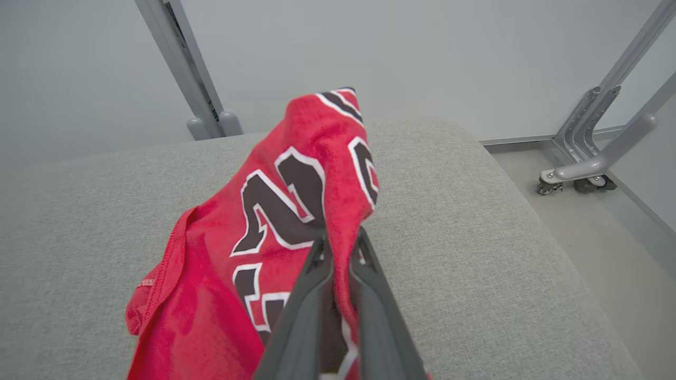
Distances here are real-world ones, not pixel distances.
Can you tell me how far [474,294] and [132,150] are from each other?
0.438 metres

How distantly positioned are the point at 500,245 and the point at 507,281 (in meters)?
0.036

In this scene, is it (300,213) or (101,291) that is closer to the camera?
(300,213)

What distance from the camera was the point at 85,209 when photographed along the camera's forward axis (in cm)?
26.4

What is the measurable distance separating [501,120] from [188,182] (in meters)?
0.789

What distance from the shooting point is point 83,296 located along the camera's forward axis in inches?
7.98

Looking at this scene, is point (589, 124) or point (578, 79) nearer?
point (578, 79)

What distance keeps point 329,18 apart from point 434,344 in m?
0.545

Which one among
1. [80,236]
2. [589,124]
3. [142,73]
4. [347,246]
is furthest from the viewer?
[589,124]

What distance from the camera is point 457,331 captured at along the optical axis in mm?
191

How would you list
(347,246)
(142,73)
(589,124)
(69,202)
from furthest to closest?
1. (589,124)
2. (142,73)
3. (69,202)
4. (347,246)

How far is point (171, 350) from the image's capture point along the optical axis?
162mm

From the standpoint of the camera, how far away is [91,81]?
484mm

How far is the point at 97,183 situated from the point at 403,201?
347mm

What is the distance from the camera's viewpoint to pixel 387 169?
0.298 m

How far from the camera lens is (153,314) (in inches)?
6.80

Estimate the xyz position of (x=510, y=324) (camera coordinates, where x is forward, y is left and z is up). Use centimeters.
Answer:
(19.6, -13.2, -8.7)

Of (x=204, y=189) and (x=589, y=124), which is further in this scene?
(x=589, y=124)

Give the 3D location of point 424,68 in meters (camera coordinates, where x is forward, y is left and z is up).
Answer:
(0.575, -0.193, 0.318)

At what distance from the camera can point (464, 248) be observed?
23.5 cm

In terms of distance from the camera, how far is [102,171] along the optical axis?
1.021ft

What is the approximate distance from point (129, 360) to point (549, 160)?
1060mm

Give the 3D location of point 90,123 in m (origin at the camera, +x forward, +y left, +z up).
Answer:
(0.546, 0.537, 0.191)
